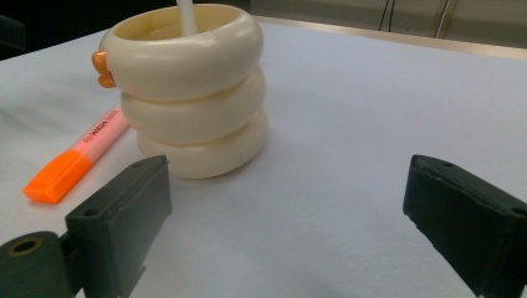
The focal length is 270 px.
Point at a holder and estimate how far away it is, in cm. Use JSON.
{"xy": [189, 87], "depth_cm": 14.5}
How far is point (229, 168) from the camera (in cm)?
18.7
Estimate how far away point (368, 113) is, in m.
0.246
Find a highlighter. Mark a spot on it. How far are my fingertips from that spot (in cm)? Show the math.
Where the fingertips would meet: pixel (284, 164), depth ≈ 11.2 cm
Highlighter: pixel (77, 155), depth ≈ 20.7 cm
Forward = object depth - fingertip depth = 20.7 - 11.2 = 9.5 cm
Right of the fingertips ≈ -15.2 cm
Down from the fingertips ≈ -0.1 cm
Straight-line distance = sqrt(forward^2 + right^2 + down^2) = sqrt(9.5^2 + (-15.2)^2 + (-0.1)^2) = 17.9 cm
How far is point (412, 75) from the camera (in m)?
0.294
